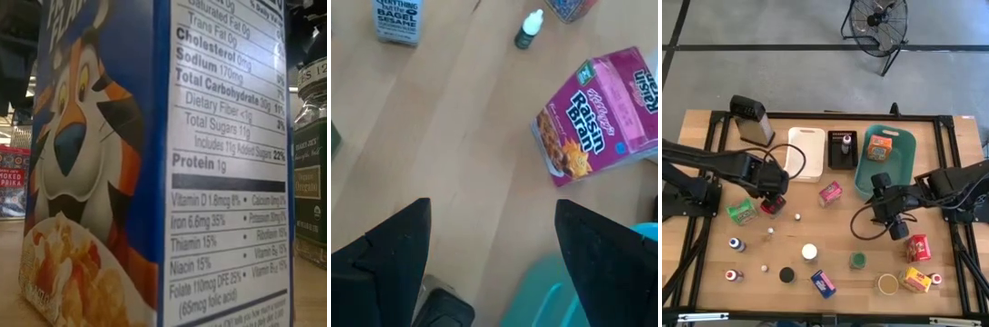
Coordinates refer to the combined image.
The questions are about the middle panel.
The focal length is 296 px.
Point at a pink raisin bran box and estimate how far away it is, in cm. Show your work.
Position in the image: (607, 111)
Opposite edges: (582, 63), (619, 162)
Apparent size = sqrt((619 - 582)^2 + (162 - 63)^2) = 106 px
Real size ≈ 7.2 cm
Depth = focal length * real size / apparent size = 296 * 7.2 / 106 = 20.1 cm
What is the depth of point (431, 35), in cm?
31.3
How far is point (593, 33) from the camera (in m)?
0.363
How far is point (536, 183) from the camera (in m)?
0.293
